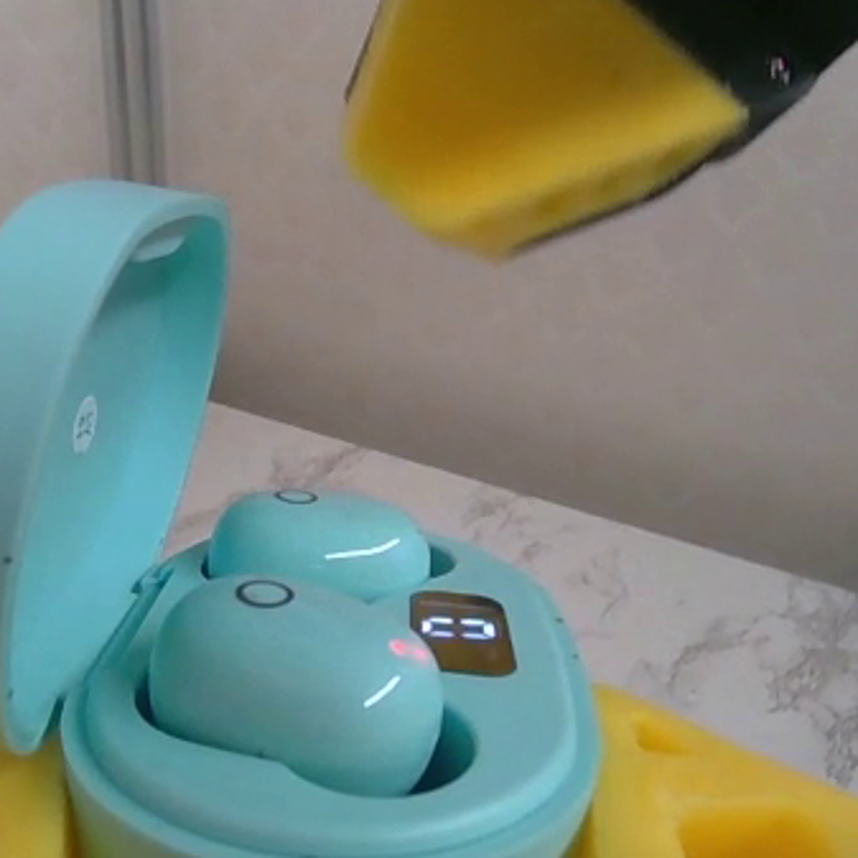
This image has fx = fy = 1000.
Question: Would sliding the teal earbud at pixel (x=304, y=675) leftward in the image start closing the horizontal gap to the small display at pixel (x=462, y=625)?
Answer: no

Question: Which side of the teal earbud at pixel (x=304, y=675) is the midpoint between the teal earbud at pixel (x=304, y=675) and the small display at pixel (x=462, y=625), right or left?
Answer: right

